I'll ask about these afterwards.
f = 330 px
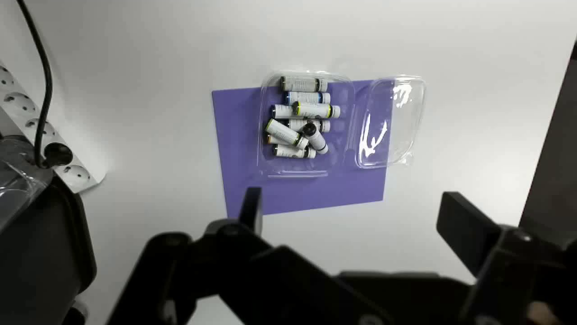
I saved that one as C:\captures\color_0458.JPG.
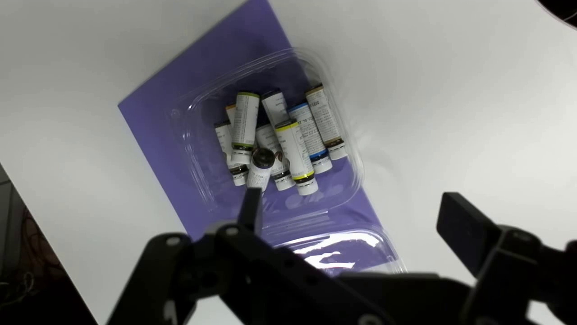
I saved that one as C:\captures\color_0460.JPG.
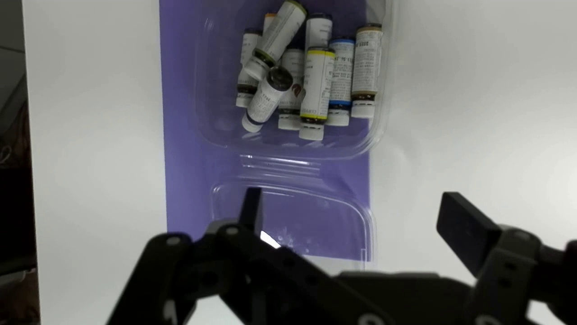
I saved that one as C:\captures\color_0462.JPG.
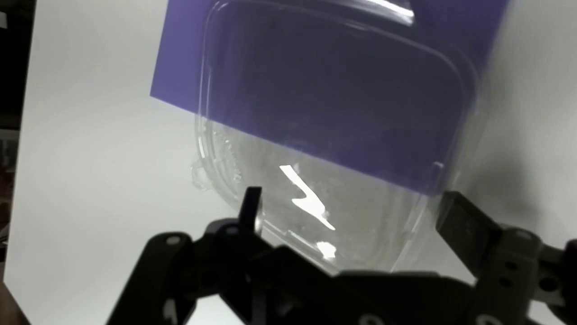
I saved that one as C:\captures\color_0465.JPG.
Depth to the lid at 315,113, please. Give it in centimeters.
21.3 centimeters
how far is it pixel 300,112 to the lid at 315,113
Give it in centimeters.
1.1 centimeters
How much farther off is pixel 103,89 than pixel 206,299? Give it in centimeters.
9.5 centimeters
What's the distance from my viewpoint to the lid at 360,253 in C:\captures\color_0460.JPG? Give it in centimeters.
38.9 centimeters
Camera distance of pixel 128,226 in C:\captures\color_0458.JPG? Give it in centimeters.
63.5 centimeters
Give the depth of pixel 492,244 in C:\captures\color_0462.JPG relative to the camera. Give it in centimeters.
12.0 centimeters
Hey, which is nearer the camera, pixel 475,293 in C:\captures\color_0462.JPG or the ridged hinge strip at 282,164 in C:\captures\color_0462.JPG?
pixel 475,293 in C:\captures\color_0462.JPG
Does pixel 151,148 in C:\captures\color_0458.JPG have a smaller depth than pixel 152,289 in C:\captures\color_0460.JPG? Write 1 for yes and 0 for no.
0
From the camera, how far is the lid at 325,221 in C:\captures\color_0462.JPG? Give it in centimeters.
33.3 centimeters
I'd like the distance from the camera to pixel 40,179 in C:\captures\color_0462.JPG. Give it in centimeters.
56.7 centimeters
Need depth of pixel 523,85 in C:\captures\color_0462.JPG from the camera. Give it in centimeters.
25.6 centimeters
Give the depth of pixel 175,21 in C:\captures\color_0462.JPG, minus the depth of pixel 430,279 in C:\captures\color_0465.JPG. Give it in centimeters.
31.3 centimeters
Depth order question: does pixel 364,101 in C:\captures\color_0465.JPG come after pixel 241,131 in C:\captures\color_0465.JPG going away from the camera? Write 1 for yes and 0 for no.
0
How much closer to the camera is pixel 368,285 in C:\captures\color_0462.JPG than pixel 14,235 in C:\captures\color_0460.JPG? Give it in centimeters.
179.3 centimeters
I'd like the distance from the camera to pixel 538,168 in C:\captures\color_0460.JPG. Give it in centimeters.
30.4 centimeters
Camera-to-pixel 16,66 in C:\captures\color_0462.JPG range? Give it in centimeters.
170.3 centimeters
